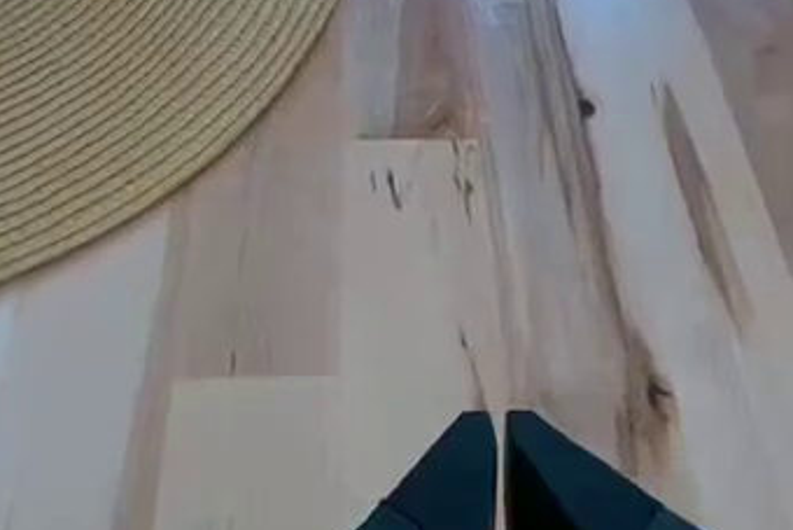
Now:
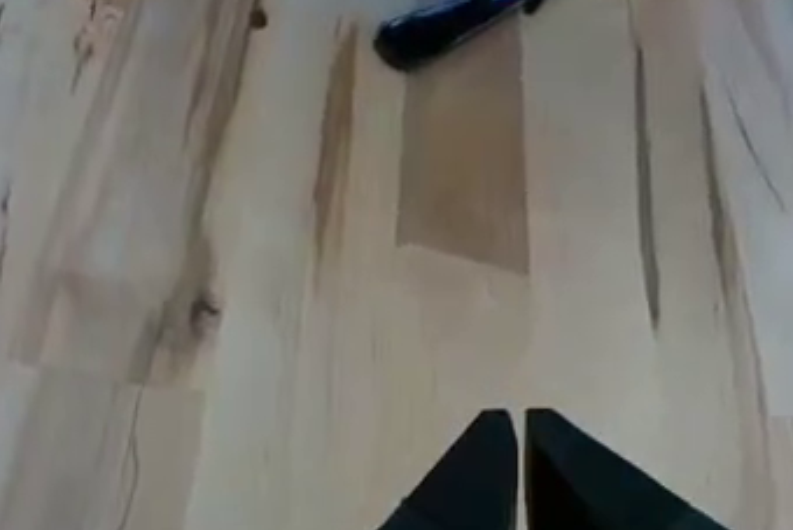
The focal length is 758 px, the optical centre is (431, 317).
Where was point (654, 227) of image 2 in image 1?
out of view
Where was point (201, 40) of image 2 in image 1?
[549, 145]
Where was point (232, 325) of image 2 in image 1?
[685, 401]
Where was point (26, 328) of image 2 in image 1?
hidden
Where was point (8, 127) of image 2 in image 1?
[438, 274]
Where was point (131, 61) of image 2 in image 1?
[504, 184]
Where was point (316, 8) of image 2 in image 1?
[626, 79]
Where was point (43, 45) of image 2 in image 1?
[432, 193]
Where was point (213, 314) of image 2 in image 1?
[666, 395]
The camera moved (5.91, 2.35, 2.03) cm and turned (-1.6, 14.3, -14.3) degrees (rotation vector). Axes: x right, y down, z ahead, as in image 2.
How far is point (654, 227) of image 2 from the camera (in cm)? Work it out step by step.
Same point in image 1: out of view, so can't triangulate
Depth by eye: about 26.7 cm
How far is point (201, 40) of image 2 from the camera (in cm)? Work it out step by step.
Same point in image 1: (549, 145)
Lens distortion: small
Corrected for the turn = (549, 145) rotated by (1.6, -14.3, 14.3) degrees = (402, 136)
Shift in x = 402 - 201 = 201 px
Pixels from centre = 402 - 431 = -29 px
Depth = (focal length * move right - pixels from centre * move ahead) / shift = (758 * 5.91 - (-29) * 2.03) / 201 = (4479.78 - (-58.87)) / 201 = 4538.65 / 201 = 22.6 cm
